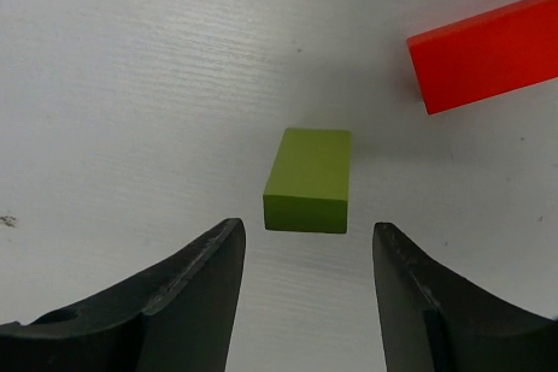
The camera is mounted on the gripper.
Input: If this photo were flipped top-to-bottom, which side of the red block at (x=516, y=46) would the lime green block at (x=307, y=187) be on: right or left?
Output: Left
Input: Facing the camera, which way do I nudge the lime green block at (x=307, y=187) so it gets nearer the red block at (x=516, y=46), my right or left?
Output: Left
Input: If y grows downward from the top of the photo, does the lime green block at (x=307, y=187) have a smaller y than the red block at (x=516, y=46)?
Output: No
